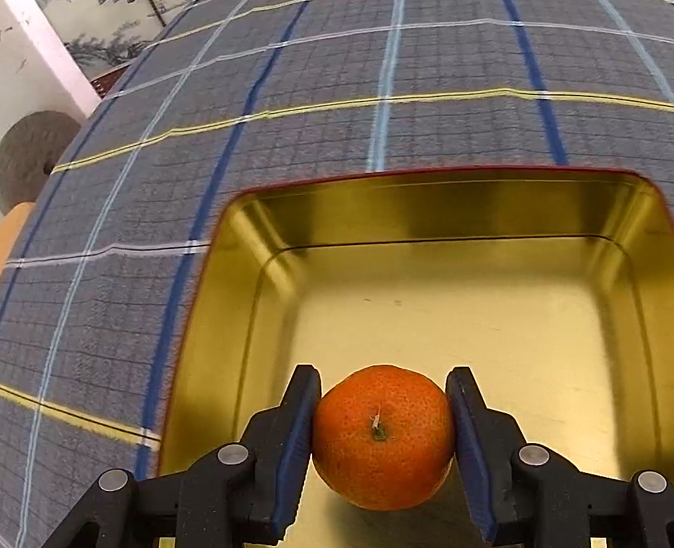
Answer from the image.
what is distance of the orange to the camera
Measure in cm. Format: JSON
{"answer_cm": 9.5}
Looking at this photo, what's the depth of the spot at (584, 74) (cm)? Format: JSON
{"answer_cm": 22.8}
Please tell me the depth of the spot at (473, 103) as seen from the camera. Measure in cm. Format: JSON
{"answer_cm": 23.5}
